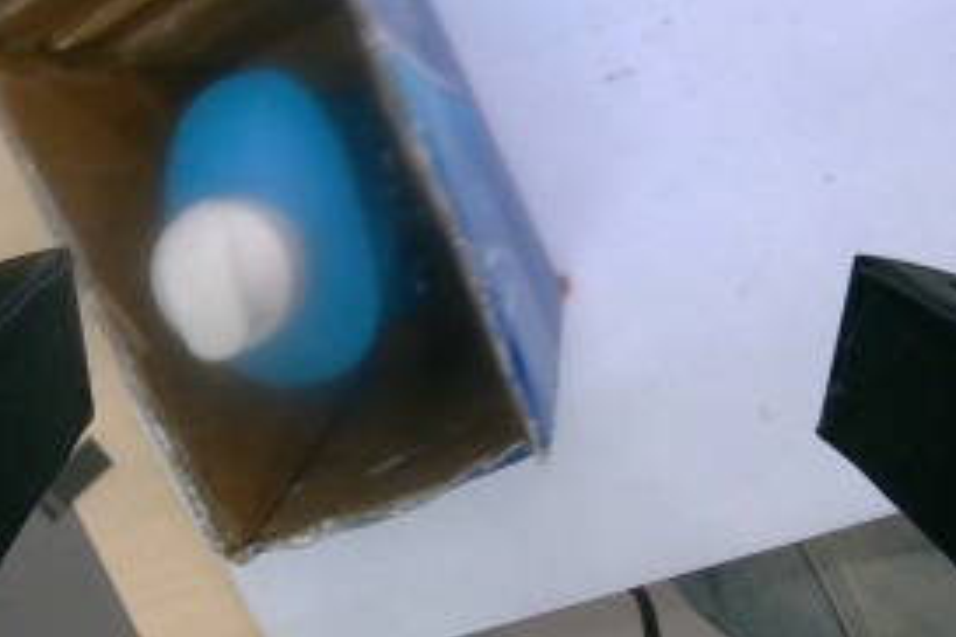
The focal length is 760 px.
- Estimate the distance from the camera to the white cap.
- 6.2 inches
- how wide the white cap is?
- 1.2 inches
